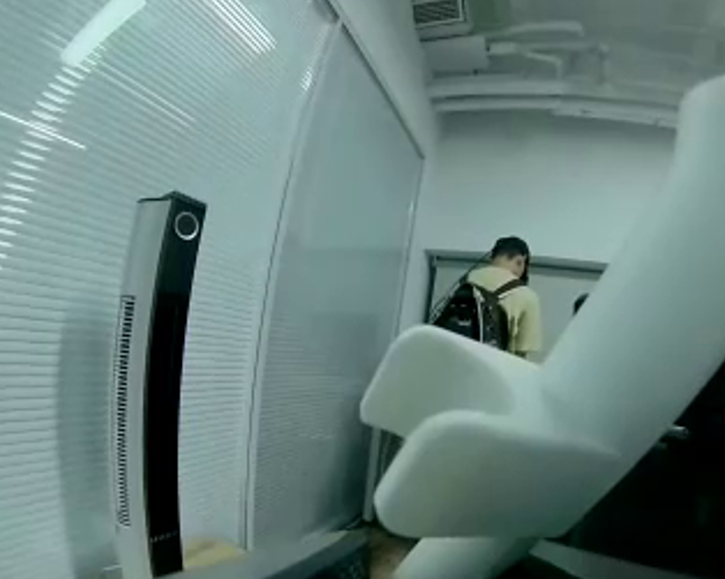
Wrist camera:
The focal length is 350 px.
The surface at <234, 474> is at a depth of 1053 mm.
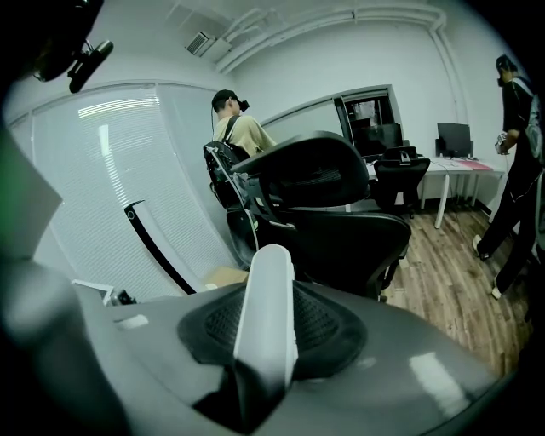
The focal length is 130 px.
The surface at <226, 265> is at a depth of 1363 mm.
